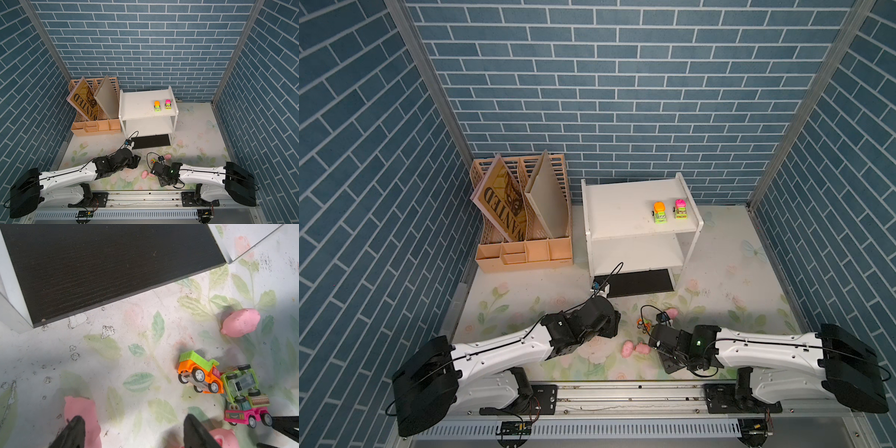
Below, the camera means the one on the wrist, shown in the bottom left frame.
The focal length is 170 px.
Projected onto the approach axis, the distance from the fingertips to the orange truck at column 200, row 378 comes to 0.07 m.
With the gripper as reference, the orange truck at column 200, row 378 sits to the right.
